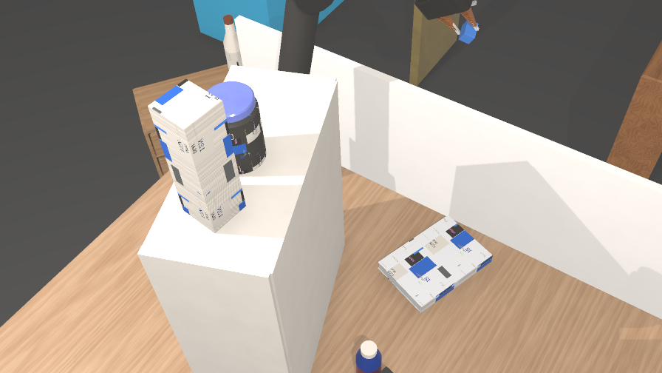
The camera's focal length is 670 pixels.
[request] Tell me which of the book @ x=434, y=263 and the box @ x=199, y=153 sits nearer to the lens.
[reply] the box
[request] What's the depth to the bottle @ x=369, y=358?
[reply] ~4.0 ft
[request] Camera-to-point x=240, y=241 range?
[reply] ~3.1 ft
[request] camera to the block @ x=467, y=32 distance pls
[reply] ~5.1 ft
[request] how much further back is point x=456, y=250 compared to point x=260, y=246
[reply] ~1.7 ft
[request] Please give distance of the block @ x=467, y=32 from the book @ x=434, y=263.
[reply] ~1.8 ft
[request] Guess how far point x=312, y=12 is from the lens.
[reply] ~4.2 ft
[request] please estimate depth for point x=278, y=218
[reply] ~3.1 ft
